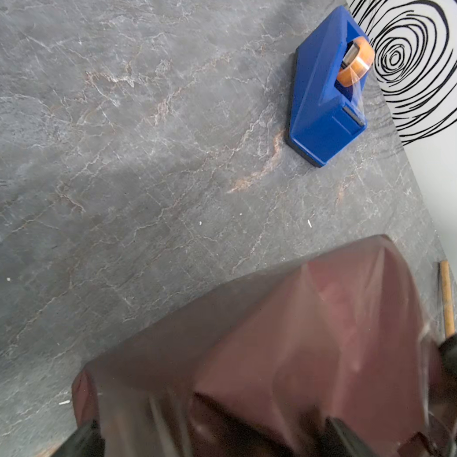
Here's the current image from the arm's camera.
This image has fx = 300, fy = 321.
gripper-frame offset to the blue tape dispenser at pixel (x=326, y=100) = 11.8cm right, 9.0cm up and 28.0cm forward.
